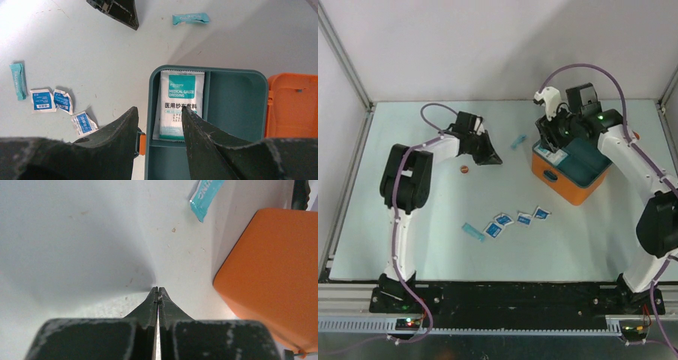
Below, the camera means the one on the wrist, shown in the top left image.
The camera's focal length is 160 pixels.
Would the hand remain short of the orange lid at pixel (292,105) following a 16 centimetres forward move along its axis? Answer yes or no.
Answer: no
Determine the left-right offset of the teal tray at pixel (232,97) from the fingertips. No need to be exact. Use a full sentence.
Answer: The lateral move that lines the hand up with the teal tray at pixel (232,97) is 10 centimetres right.
Determine the left-right offset of the orange lid at pixel (292,105) from the fingertips. No need to be exact. Use a full sentence.
Answer: Compared with the fingertips, the orange lid at pixel (292,105) sits off to the side by 22 centimetres right.
Along the approach direction, how far must the gripper still advance to reach the teal tray at pixel (232,97)? No need to be exact. Use a full sentence.
Answer: The approach depth from the fingertips to the teal tray at pixel (232,97) is about 6 centimetres.
